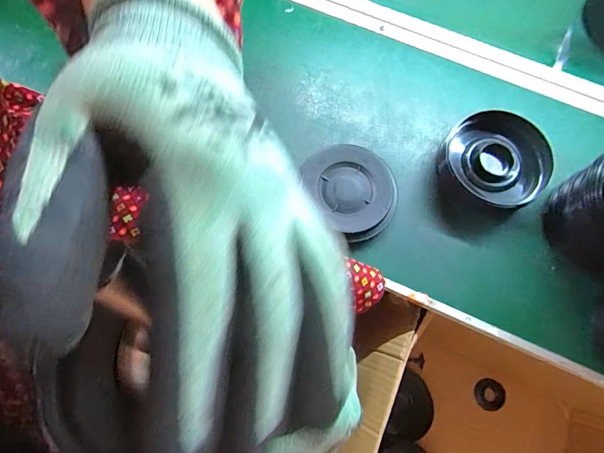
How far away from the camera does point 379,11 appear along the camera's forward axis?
0.525 meters

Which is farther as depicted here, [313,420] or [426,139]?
[426,139]

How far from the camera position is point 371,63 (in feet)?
1.657

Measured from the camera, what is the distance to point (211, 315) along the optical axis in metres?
0.096

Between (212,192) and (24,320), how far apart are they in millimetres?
51

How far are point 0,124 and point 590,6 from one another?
69.5 cm

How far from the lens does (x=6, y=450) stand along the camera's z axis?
33.8 cm

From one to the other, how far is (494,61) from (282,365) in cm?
55.6

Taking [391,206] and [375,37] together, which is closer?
[391,206]

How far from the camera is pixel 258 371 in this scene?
10.7 cm

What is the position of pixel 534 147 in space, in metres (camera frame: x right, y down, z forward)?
(0.279, -0.095, 0.435)

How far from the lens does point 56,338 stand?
0.083 metres

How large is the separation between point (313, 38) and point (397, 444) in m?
0.722

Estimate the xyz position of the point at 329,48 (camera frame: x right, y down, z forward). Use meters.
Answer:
(0.039, -0.254, 0.516)

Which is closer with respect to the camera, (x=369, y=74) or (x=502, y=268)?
(x=502, y=268)

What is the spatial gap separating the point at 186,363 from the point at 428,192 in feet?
1.398

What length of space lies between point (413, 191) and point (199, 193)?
40.1 centimetres

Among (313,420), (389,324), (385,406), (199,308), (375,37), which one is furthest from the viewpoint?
(375,37)

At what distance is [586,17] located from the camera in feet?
1.692

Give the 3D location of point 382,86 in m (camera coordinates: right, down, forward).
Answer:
(0.110, -0.191, 0.495)

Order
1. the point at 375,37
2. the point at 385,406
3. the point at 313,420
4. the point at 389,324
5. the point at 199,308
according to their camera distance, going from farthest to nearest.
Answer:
the point at 375,37 → the point at 389,324 → the point at 385,406 → the point at 313,420 → the point at 199,308

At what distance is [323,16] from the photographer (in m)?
0.530

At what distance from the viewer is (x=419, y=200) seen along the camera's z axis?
18.05 inches
